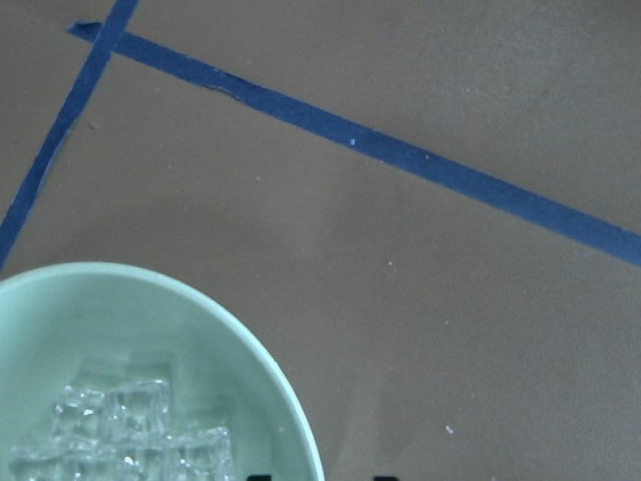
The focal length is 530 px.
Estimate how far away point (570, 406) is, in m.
0.18
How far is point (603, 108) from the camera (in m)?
0.19
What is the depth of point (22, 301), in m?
0.17
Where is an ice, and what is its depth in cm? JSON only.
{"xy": [136, 406], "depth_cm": 18.9}
